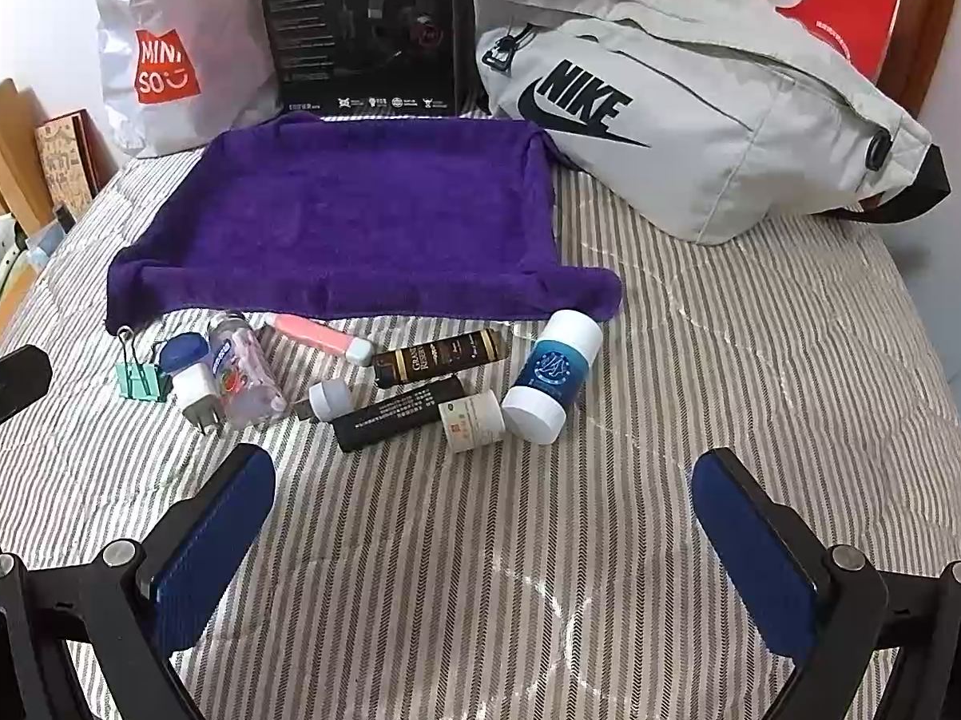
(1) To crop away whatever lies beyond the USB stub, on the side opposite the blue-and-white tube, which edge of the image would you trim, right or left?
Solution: Left
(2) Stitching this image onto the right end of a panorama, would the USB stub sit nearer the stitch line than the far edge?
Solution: Yes
